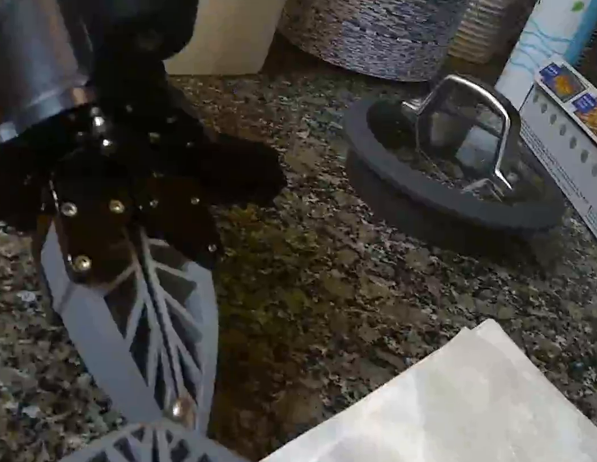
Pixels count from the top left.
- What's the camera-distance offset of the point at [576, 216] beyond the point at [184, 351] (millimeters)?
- About 296mm.
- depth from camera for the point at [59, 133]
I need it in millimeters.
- About 169mm.
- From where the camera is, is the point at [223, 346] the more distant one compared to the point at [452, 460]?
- Yes.
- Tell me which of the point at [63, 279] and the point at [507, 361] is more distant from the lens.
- The point at [507, 361].
